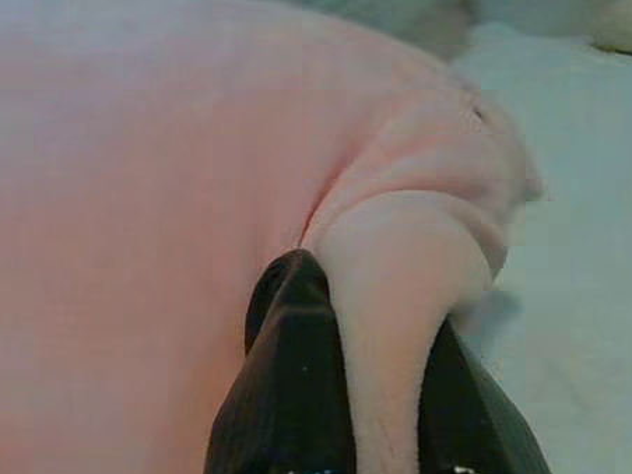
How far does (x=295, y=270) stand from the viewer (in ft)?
0.268

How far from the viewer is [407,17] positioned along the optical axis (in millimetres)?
886

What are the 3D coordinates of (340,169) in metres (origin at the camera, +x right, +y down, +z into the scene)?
(0.005, -0.015, 0.125)

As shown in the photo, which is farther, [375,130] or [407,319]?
[375,130]

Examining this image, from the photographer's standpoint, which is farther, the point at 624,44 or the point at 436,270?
the point at 624,44

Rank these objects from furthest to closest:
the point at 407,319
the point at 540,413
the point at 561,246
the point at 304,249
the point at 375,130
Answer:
the point at 561,246, the point at 540,413, the point at 375,130, the point at 304,249, the point at 407,319

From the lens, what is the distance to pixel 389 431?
2.29 inches

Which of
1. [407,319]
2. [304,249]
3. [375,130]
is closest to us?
[407,319]

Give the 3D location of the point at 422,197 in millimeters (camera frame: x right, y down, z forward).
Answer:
(19, -7, 103)

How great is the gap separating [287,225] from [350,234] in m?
0.030

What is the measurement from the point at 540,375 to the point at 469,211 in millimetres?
282

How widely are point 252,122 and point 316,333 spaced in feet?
0.239

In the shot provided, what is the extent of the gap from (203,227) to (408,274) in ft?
0.177

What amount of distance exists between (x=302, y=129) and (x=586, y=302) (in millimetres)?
356

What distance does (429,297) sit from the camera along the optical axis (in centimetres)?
7.0

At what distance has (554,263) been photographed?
0.459 metres

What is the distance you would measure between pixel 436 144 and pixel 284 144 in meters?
0.034

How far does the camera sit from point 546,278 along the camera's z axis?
0.441 metres

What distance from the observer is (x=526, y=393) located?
0.343 m

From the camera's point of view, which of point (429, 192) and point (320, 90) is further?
point (320, 90)

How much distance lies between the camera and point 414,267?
0.243 ft

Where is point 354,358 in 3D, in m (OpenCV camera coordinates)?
(0.004, 0.014, 0.063)

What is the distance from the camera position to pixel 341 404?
2.31 inches
